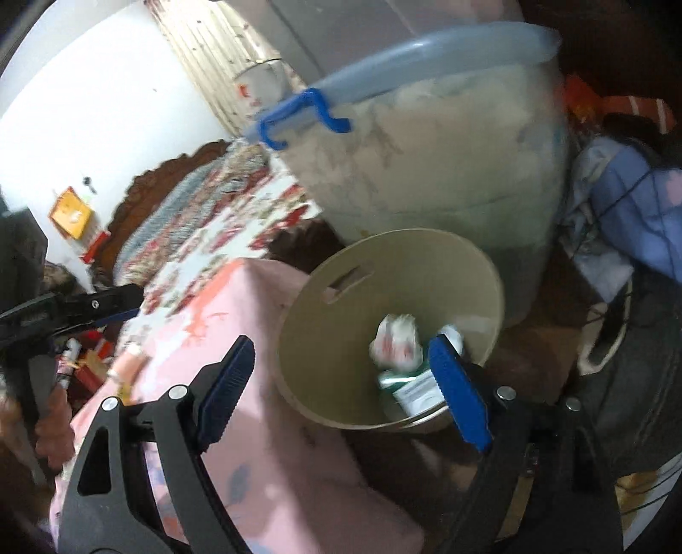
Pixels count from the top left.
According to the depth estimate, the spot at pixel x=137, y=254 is 1.446 meters from the camera.
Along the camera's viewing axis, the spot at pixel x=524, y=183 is 0.175 meters out.
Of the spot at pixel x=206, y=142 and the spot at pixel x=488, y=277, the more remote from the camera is the spot at pixel x=206, y=142.
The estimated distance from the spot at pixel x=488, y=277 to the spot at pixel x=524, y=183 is 0.090 meters.
